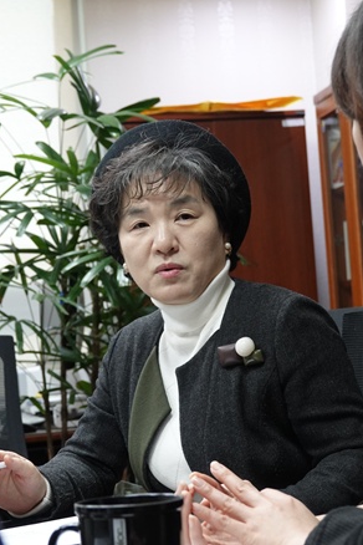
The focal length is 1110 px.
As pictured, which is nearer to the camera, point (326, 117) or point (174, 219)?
point (174, 219)

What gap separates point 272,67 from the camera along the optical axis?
246 inches

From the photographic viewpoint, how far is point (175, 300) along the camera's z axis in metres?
1.85

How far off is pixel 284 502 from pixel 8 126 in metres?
4.82

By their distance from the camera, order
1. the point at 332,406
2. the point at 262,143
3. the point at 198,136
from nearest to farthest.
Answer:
the point at 332,406 → the point at 198,136 → the point at 262,143

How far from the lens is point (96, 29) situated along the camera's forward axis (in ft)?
19.8

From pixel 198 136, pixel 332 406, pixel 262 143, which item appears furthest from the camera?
pixel 262 143

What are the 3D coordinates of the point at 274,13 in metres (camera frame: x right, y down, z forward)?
(0.52, -1.45, 6.26)

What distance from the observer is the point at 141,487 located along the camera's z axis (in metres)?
1.81

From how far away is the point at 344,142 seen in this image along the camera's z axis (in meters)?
5.54

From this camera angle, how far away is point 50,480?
1739 mm

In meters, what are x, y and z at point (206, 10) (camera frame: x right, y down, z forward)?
(0.14, -1.45, 6.17)

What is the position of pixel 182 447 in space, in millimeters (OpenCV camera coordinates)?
(1, 272, 1734)

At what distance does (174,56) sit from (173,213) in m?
4.35

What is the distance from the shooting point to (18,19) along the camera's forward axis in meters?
5.89

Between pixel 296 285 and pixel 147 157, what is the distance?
4.04 m

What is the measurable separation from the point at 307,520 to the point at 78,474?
0.76 m

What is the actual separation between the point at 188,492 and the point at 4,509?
54cm

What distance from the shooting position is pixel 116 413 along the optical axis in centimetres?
194

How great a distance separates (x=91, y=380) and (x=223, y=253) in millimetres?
2154

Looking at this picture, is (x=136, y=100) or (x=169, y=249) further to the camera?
(x=136, y=100)

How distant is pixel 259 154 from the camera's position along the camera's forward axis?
19.0ft

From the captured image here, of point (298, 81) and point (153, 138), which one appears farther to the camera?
point (298, 81)
